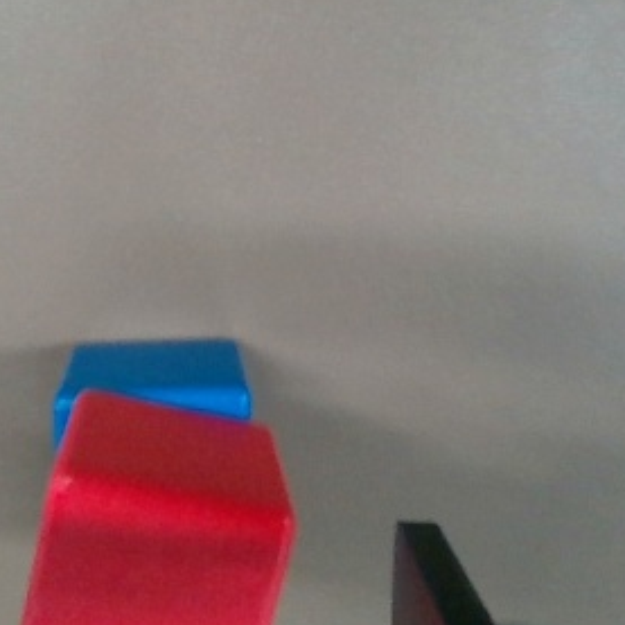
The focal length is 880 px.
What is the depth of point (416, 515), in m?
0.274
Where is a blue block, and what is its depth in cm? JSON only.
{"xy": [156, 382], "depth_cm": 22.7}
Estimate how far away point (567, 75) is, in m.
0.257
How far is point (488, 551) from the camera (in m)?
0.277
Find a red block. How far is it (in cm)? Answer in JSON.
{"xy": [156, 585], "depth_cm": 17.2}
